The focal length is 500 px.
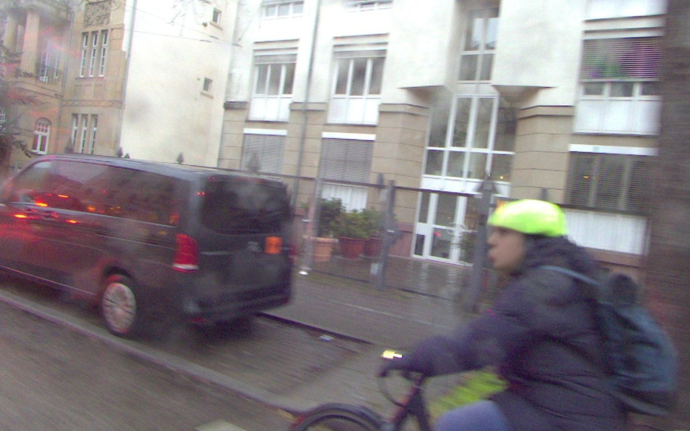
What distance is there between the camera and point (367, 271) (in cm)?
1167

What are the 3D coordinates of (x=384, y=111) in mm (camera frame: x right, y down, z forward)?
(1306, -3265, 16201)

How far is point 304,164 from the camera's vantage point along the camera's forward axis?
17904mm

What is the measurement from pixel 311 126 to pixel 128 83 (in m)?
12.0

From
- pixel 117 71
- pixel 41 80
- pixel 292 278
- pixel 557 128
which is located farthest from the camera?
pixel 41 80

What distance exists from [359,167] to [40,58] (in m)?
21.8

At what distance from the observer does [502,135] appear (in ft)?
61.1

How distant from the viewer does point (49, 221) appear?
5.99 m

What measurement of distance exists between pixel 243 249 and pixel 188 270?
2.34 feet

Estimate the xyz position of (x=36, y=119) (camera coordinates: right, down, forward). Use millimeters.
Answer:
(-15352, -4610, 25732)

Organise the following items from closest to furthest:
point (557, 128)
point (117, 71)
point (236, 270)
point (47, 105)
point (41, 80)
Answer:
1. point (236, 270)
2. point (557, 128)
3. point (117, 71)
4. point (47, 105)
5. point (41, 80)

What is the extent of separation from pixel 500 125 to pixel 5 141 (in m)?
21.5

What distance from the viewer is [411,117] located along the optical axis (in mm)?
15906

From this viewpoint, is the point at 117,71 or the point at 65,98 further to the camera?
the point at 65,98

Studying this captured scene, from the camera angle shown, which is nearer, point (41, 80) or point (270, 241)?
point (270, 241)

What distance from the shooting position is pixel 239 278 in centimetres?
554

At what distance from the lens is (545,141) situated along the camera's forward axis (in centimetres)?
1349

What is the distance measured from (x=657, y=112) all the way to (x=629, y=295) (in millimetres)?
2446

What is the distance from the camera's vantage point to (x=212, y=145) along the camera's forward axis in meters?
29.1

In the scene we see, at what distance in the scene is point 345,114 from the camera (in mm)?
17362

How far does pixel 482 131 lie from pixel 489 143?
191cm

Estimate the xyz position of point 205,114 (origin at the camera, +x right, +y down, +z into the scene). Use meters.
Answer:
(-7.88, -5.49, 28.73)

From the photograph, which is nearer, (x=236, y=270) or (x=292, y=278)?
(x=236, y=270)
